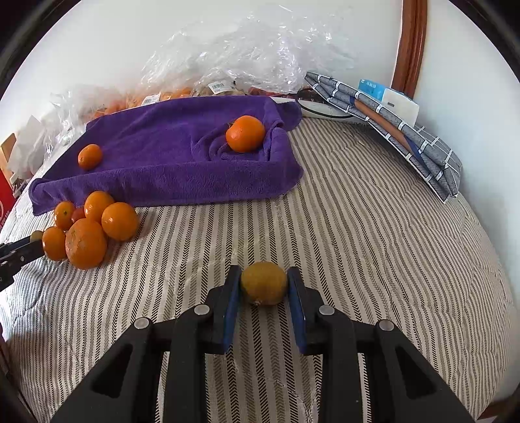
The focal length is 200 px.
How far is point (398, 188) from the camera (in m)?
0.20
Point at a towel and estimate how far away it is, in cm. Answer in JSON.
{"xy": [166, 153], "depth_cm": 21.2}
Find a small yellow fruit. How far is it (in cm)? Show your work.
Pixel: (264, 281)
Endpoints: (264, 261), (264, 305)
Span in the image = 305 - 261 = 44 px
Real span ≈ 2.4 cm
Depth = focal length · real span / span in the image = 200 · 2.4 / 44 = 10.9 cm
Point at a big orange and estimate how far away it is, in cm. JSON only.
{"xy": [93, 243], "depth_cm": 11.0}
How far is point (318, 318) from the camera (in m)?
0.07
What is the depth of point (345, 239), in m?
0.15
